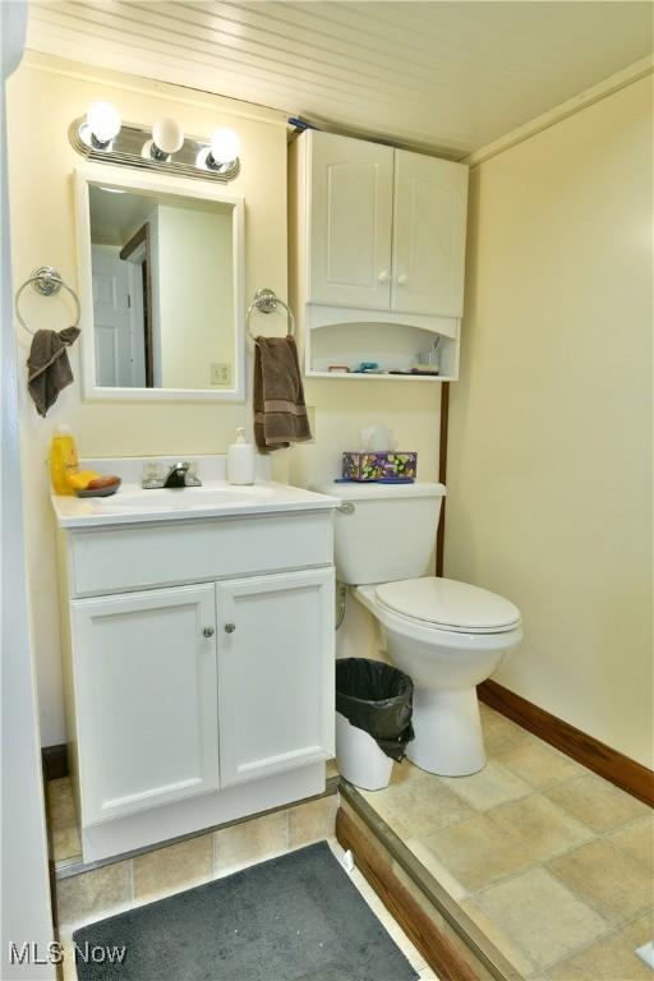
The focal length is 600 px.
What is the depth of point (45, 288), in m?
1.640
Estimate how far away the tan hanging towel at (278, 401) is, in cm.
193.0
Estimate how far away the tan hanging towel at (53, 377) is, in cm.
162.8
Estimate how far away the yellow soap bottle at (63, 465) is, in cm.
162.5
